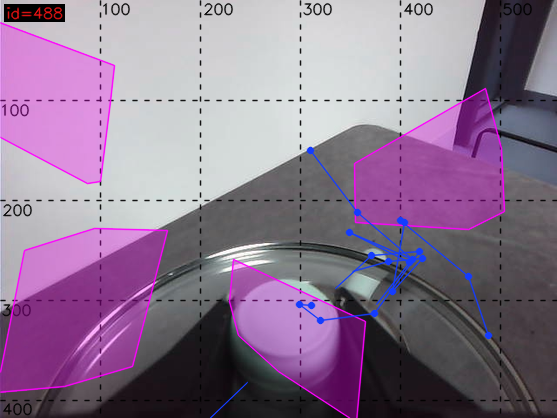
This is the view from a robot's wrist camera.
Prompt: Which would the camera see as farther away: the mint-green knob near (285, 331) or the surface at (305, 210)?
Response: surface at (305, 210)

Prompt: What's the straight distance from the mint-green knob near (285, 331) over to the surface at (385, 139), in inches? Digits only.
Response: 35.4

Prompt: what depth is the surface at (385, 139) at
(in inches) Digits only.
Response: 37.2

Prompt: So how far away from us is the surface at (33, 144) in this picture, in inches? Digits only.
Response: 19.8

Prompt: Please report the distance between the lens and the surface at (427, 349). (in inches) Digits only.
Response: 5.6

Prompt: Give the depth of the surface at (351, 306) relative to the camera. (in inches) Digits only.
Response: 4.2

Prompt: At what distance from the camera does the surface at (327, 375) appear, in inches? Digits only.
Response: 3.9

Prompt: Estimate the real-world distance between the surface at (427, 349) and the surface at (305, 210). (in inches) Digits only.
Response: 23.2

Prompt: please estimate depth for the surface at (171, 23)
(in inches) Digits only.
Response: 22.2

